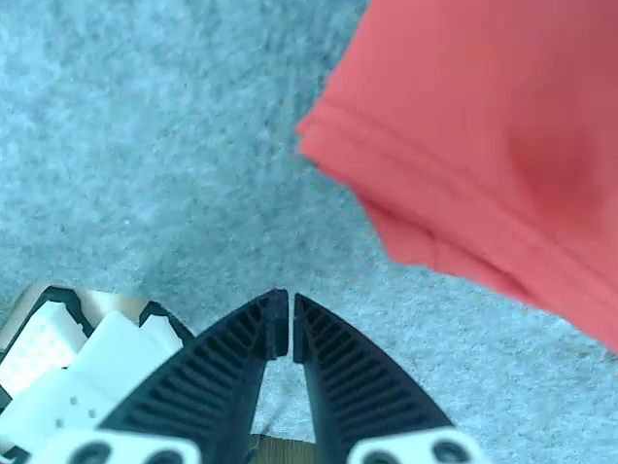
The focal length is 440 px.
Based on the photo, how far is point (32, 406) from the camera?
0.492 feet

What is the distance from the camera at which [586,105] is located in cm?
14.1

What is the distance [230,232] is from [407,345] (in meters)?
0.121

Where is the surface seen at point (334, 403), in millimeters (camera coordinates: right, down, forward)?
(5, 35, 90)

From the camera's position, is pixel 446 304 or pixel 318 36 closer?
pixel 318 36

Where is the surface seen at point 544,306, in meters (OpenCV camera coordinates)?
(0.085, 0.027, 0.157)

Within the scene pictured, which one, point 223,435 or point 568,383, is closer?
point 223,435

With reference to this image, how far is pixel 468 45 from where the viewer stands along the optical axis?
0.131m

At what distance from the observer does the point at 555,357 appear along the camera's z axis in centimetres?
25.5

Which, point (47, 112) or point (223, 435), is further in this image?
point (47, 112)

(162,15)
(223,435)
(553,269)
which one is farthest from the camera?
(162,15)

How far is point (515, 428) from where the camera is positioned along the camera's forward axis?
10.98 inches

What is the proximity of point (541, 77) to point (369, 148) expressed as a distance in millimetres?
63

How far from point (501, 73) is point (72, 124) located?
0.598 ft

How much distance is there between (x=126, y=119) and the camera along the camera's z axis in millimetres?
203

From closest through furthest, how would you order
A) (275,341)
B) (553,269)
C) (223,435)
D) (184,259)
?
1. (223,435)
2. (275,341)
3. (553,269)
4. (184,259)

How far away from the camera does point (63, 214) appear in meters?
0.223

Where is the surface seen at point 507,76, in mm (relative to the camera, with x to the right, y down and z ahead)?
(63, -49, 137)

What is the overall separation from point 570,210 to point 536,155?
22 millimetres

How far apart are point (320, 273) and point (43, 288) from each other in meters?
0.151

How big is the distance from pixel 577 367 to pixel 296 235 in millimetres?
187

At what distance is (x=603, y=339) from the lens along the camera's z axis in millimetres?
148

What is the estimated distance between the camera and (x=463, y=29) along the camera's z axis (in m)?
0.130
